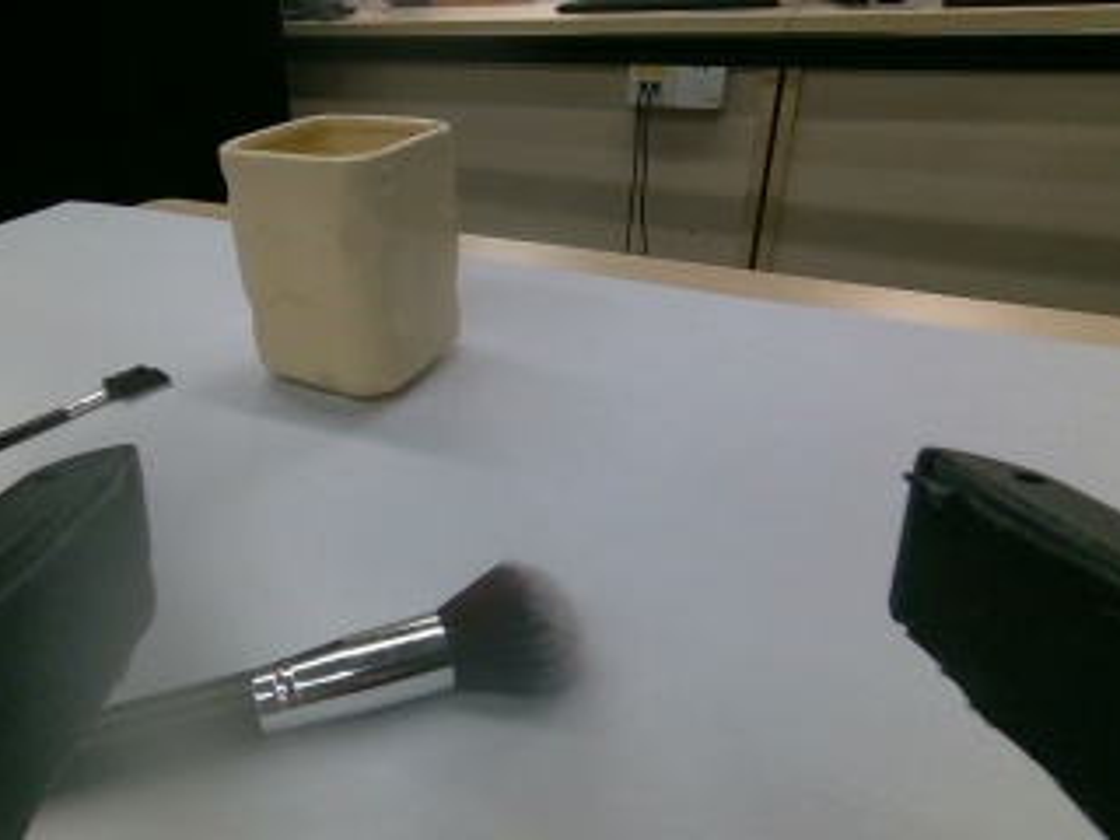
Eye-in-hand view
What's the depth to the brush handle located at (148, 733)? (in inches)

~7.7 inches

Looking at the cup located at (341, 180), how wide is it? (in inches)

~3.8 inches

Estimate depth: the makeup brush located at (491, 645). (in inches)

~7.9 inches

